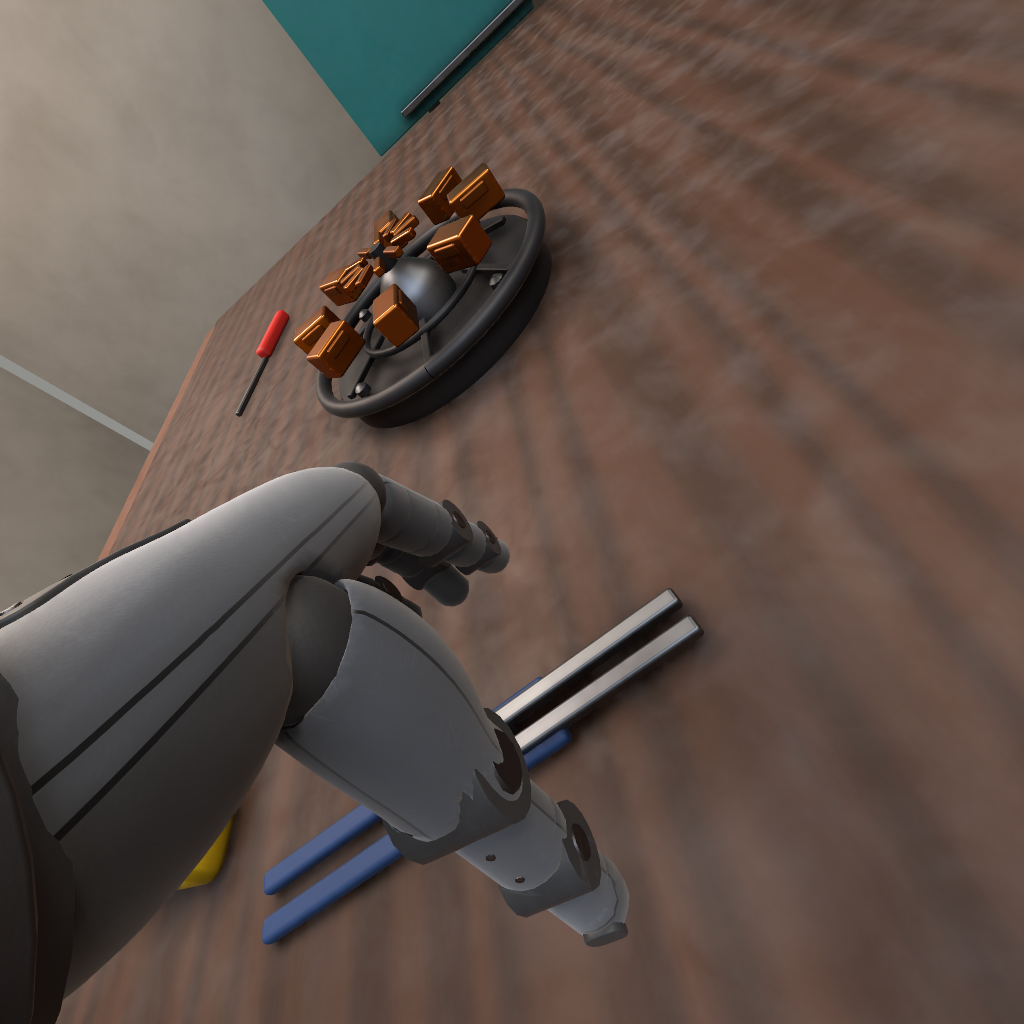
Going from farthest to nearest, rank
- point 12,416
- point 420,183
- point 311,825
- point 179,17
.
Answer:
point 12,416 > point 179,17 > point 420,183 > point 311,825

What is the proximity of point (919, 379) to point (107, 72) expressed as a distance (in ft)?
7.908

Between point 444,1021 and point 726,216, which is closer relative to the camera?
point 444,1021

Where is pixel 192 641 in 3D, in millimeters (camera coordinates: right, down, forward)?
(-38, 16, 62)

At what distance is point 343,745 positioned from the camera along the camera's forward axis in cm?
8.1

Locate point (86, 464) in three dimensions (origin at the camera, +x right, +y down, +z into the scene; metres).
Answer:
(-1.936, -0.216, 2.331)

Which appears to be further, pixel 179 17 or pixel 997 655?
pixel 179 17

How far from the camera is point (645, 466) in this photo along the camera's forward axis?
0.288 m

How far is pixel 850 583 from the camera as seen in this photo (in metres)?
0.200

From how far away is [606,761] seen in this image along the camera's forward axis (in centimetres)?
21.8

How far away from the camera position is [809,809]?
172mm

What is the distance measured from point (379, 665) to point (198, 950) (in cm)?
34.8

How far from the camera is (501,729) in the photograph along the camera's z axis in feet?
0.364

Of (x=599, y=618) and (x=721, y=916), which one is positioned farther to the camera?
(x=599, y=618)

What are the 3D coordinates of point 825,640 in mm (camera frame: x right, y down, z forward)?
(119, 49, 195)

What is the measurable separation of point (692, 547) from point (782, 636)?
0.188 feet

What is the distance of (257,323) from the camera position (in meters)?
1.092

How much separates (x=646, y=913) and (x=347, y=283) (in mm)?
494

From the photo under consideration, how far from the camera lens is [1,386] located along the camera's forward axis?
219.5 centimetres

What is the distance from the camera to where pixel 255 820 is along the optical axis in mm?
322

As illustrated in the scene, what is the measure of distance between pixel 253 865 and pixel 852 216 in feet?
1.691

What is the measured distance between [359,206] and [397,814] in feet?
4.199

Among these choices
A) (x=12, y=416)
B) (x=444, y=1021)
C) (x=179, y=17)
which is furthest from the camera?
(x=12, y=416)
